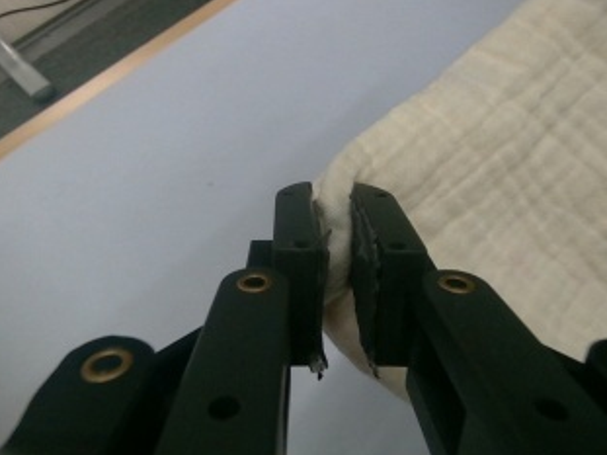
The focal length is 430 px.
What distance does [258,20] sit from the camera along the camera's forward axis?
1.137 ft

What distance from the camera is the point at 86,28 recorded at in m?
1.437

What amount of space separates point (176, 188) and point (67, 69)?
4.416ft

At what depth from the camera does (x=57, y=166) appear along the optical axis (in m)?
0.288

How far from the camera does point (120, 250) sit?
25.3 centimetres

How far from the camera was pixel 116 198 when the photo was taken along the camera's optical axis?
0.272 meters

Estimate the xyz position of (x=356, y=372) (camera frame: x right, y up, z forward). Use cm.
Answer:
(2.6, -7.2, 21.2)

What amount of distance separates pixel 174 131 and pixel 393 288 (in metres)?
0.252

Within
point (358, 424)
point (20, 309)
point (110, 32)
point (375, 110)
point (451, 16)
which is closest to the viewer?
point (358, 424)

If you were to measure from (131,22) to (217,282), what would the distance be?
4.945ft

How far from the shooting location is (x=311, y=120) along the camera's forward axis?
29.1cm

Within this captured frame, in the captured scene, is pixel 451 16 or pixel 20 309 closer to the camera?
pixel 20 309

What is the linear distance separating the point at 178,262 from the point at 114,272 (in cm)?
3.8

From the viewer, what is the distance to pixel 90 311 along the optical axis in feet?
0.772

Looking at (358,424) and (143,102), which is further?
(143,102)

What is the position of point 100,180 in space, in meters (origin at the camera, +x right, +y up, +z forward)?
(-0.134, 0.031, 0.279)

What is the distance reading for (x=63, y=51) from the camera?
1381 mm
